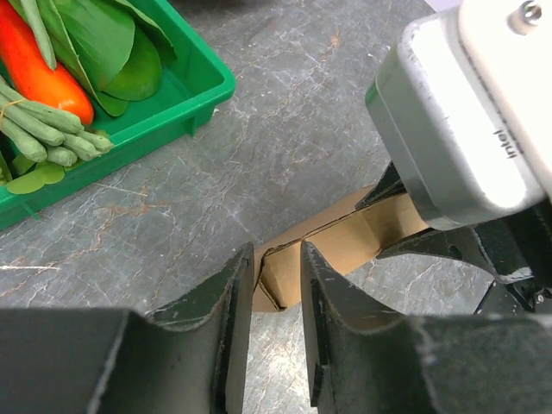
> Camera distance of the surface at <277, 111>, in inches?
about 15.5 inches
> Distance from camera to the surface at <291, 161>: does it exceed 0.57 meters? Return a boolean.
false
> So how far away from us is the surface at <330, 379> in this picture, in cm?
about 6.9 centimeters
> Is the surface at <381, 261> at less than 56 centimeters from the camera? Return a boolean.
true
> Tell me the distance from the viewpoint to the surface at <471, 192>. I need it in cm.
about 6.0 centimeters
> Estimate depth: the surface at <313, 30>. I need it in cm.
about 47.5 centimeters
